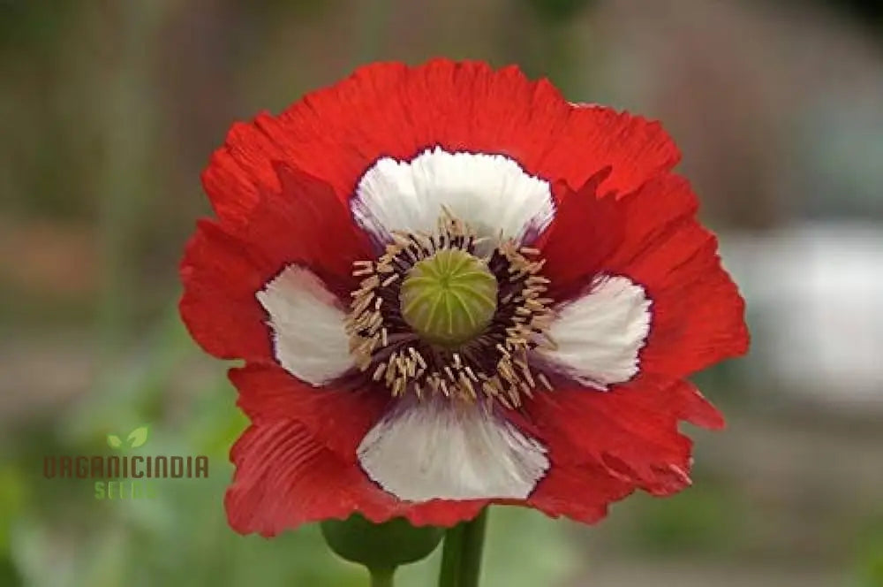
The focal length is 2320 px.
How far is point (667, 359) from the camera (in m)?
0.403
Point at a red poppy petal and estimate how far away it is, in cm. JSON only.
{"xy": [443, 123], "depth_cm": 41.3}
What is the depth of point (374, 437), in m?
0.401
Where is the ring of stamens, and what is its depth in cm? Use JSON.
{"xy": [470, 357], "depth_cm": 41.5}
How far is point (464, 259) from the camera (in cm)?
41.5
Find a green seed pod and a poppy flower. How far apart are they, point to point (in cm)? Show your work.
Green seed pod: pixel (449, 297), depth ≈ 41.1 cm
Poppy flower: pixel (454, 302), depth ≈ 41.1 cm
Gap across the image ≈ 0.1 cm
Depth gap = 41.1 - 41.1 = 0.0 cm
Distance = √(gap across the image² + depth gap²) = √(0.1² + 0.0²) = 0.1 cm
